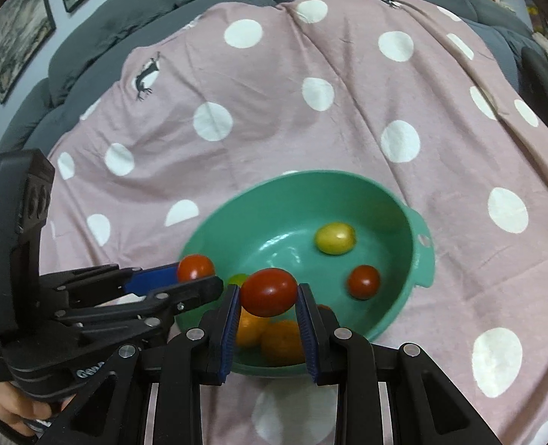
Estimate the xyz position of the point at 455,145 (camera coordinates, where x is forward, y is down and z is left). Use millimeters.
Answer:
(248, -114, -263)

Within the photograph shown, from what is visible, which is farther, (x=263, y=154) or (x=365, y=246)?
(x=263, y=154)

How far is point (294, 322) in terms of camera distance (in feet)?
0.575

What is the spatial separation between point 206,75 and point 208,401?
44.9 cm

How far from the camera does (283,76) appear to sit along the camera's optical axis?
352mm

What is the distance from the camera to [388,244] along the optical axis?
19.3 centimetres

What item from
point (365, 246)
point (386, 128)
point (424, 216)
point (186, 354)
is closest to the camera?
point (186, 354)

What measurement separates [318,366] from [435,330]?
16.1 centimetres

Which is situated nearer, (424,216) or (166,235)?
(424,216)

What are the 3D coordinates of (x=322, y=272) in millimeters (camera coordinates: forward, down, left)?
(239, 53, -52)

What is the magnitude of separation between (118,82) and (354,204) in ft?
1.696

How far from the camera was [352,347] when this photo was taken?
0.227 ft

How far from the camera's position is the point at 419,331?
157 mm

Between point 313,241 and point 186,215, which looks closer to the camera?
point 313,241

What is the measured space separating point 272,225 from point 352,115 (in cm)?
24.9

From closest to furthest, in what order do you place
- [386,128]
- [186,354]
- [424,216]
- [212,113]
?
[186,354], [424,216], [386,128], [212,113]

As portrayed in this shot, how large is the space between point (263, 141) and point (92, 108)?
417 mm

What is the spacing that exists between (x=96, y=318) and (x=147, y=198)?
383mm

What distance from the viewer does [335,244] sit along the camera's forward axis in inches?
9.16

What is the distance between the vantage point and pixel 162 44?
13.34 inches

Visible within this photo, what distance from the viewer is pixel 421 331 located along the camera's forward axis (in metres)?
0.156

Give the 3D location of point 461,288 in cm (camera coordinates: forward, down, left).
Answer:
(17.9, 6.7, -19.9)

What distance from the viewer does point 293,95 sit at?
0.370m
